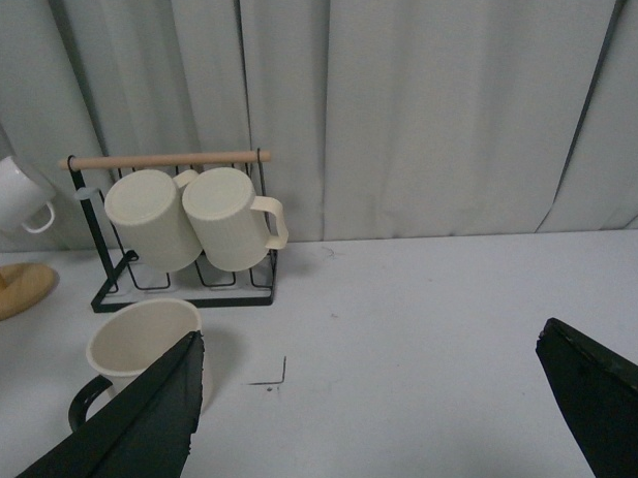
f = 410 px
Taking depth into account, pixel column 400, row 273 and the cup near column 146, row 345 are 33.0 centimeters apart.
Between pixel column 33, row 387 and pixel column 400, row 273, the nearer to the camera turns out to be pixel column 33, row 387.
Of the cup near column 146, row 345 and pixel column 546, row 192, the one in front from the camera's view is the cup near column 146, row 345.
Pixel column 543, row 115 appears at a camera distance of 51.5 centimeters.
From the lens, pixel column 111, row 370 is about 33.5 centimeters away.
